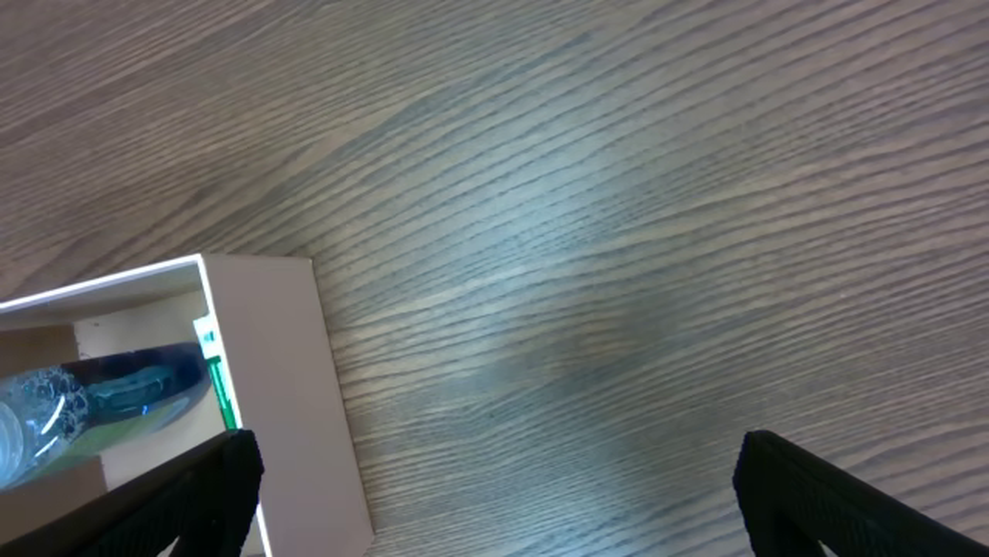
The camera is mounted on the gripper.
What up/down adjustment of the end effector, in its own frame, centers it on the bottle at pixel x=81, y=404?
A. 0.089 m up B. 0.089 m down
B
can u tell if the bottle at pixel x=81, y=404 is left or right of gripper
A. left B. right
A
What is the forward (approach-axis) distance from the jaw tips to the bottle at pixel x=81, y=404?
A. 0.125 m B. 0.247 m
A
